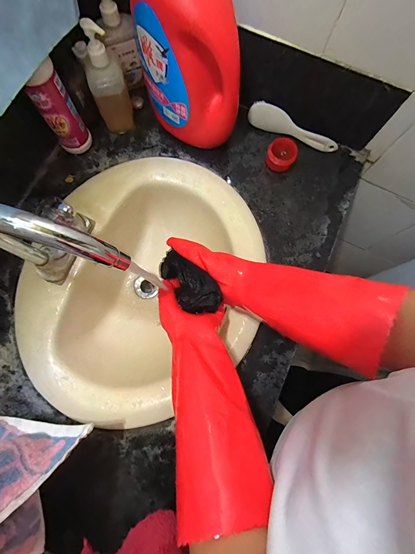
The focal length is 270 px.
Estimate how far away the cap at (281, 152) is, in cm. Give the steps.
Edge pixels: (281, 137), (281, 172)
Actual size across the line of sight ~ 7.1 cm
Size in the image = 172 - 137 = 35 px
Distance from the camera = focal length * actual size / size in the image = 270 * 7.1 / 35 = 54.8 cm
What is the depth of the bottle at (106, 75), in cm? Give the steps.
Edge pixels: (84, 17), (123, 133)
Actual size across the line of sight ~ 22.3 cm
Size in the image = sqrt((123 - 84)**2 + (133 - 17)**2) = 122 px
Distance from the camera = focal length * actual size / size in the image = 270 * 22.3 / 122 = 49.4 cm
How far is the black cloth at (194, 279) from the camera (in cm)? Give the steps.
Edge pixels: (160, 265), (220, 306)
Actual size across the line of sight ~ 11.5 cm
Size in the image = sqrt((220 - 160)**2 + (306 - 265)**2) = 73 px
Distance from the camera = focal length * actual size / size in the image = 270 * 11.5 / 73 = 42.5 cm
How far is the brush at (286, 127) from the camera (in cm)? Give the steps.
Edge pixels: (248, 111), (338, 146)
Actual size across the line of sight ~ 19.9 cm
Size in the image = sqrt((338 - 248)**2 + (146 - 111)**2) = 97 px
Distance from the camera = focal length * actual size / size in the image = 270 * 19.9 / 97 = 55.4 cm
